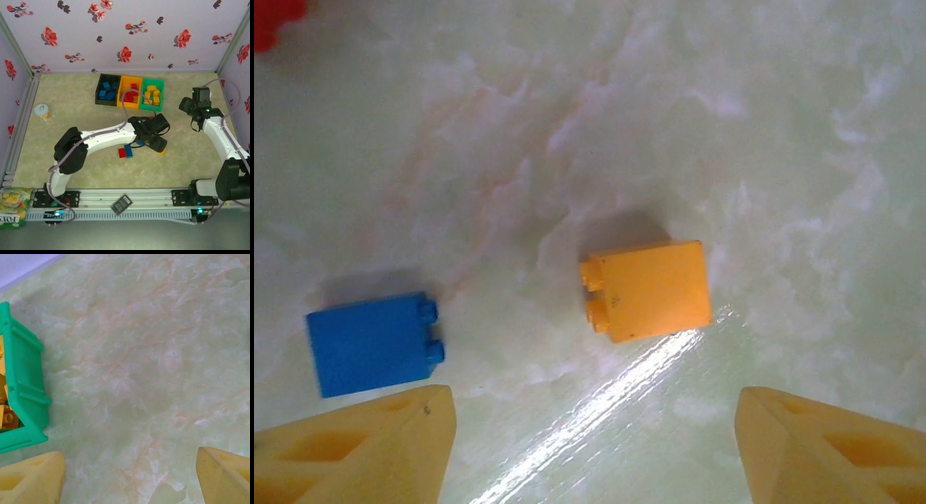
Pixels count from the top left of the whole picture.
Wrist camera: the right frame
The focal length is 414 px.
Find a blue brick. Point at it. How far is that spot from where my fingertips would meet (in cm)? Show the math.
Where the fingertips would meet: pixel (594, 380), depth: about 9.5 cm
Blue brick: pixel (374, 343), depth: about 15.1 cm
Ahead = object depth - fingertip depth = 15.1 - 9.5 = 5.6 cm
Right of the fingertips: about -8.0 cm
Down from the fingertips: about 0.4 cm
Straight-line distance = sqrt(ahead^2 + right^2 + down^2) = sqrt(5.6^2 + (-8.0)^2 + 0.4^2) = 9.8 cm
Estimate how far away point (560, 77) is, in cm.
17.0
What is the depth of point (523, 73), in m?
0.168
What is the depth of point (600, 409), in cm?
18.0
